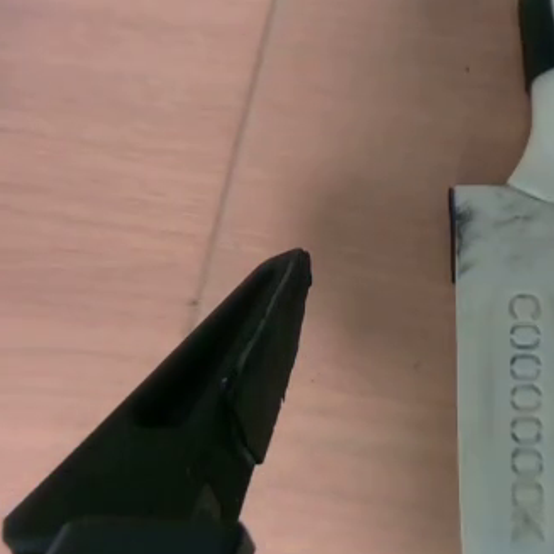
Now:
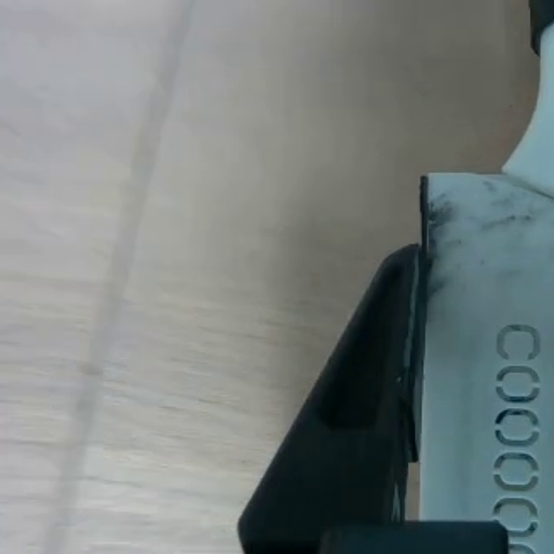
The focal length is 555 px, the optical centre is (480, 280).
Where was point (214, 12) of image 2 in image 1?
[289, 19]
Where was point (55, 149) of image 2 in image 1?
[163, 128]
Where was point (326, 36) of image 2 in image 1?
[380, 40]
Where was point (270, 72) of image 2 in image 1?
[334, 68]
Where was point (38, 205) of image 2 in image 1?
[150, 172]
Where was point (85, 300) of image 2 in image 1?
[187, 248]
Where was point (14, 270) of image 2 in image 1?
[132, 222]
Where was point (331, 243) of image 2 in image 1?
[382, 208]
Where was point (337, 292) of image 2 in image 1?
[386, 247]
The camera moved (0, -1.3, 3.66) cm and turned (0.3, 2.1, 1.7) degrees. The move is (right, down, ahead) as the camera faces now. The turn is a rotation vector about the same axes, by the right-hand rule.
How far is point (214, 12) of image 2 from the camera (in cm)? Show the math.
In image 1: (289, 19)
Lens distortion: small
Without the rotation = (289, 19) rotated by (-0.3, -2.1, -1.7) degrees = (259, 25)
Shift in x = 259 - 214 = 45 px
Pixels from centre = 259 - 480 = -221 px
Depth = (focal length * move right - pixels from centre * move ahead) / shift = (555 * 0 - (-221) * 3.66) / 45 = (0 - (-808.86)) / 45 = 808.86 / 45 = 18.0 cm
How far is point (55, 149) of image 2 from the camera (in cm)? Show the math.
In image 1: (163, 128)
Lens distortion: too large to triangulate
Depth: about 16.4 cm
